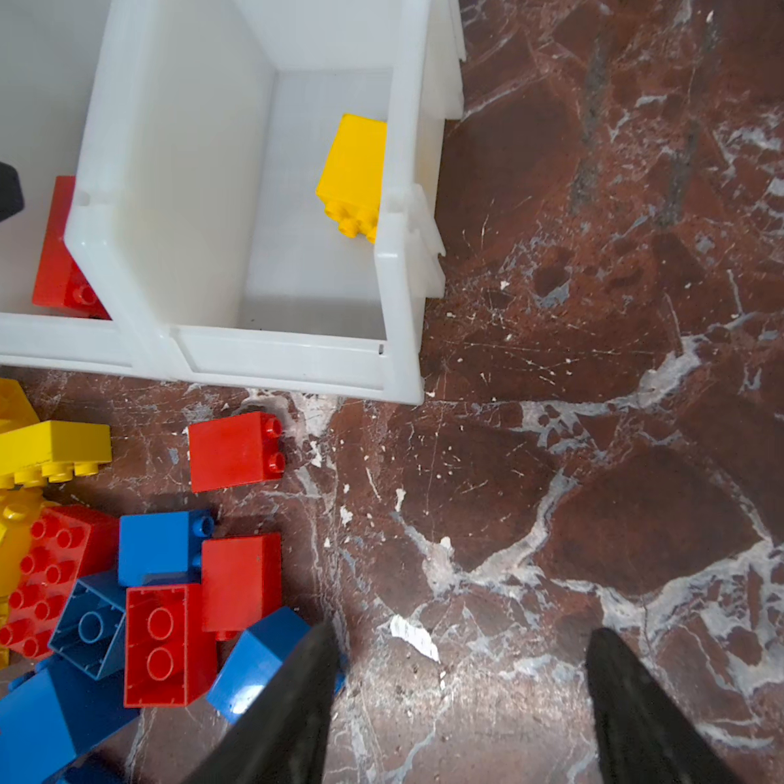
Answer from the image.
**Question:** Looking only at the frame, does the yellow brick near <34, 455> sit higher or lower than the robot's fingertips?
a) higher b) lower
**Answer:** a

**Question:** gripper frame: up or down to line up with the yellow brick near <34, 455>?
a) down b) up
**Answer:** a

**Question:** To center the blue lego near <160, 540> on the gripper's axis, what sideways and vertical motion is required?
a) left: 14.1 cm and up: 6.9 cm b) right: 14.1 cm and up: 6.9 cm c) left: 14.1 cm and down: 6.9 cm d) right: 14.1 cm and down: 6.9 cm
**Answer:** c

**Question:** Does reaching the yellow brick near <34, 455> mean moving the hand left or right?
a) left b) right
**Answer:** a

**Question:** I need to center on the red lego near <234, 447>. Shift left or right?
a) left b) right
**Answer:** a

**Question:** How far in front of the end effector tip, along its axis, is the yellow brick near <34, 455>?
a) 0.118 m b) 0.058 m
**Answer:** a

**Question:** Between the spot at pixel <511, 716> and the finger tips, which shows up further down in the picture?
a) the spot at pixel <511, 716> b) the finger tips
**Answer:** a

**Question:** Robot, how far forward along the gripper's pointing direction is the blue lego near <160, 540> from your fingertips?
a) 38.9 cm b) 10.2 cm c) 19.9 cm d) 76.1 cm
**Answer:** b

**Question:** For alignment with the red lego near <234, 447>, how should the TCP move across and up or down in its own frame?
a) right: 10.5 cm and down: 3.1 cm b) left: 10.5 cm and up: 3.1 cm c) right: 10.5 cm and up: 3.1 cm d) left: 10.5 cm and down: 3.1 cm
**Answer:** d

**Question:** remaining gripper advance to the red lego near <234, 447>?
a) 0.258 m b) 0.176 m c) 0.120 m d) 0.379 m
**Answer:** c

